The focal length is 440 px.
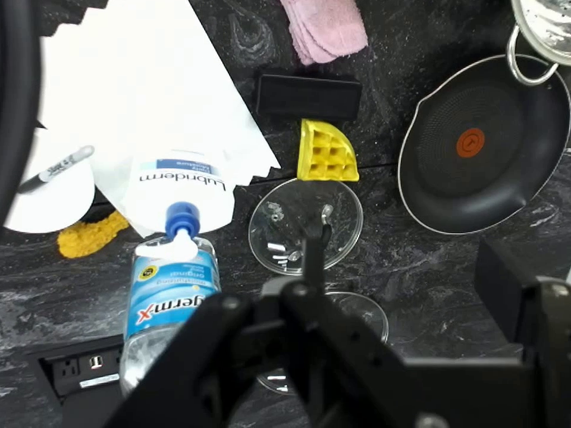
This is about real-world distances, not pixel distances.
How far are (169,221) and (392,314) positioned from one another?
0.524m

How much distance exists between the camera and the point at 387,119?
1.900ft

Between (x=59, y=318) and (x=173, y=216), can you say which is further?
(x=59, y=318)

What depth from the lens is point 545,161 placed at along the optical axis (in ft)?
2.066

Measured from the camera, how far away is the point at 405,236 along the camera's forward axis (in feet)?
2.274

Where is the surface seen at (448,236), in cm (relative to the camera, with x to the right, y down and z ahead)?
(27.4, 3.9, 71.4)

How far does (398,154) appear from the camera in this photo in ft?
2.001

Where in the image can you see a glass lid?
(364, 313)

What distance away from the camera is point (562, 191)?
0.721 meters

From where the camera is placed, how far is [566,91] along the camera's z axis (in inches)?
22.32

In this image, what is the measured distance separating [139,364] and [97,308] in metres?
0.216

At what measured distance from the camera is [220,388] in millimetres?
99

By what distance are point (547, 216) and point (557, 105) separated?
0.243 meters

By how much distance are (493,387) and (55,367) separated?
0.715m

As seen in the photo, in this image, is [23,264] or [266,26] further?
[23,264]

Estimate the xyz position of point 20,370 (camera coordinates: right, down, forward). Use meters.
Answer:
(-0.373, 0.222, 0.650)

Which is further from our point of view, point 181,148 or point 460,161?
point 460,161

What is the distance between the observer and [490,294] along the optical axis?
5.84 inches
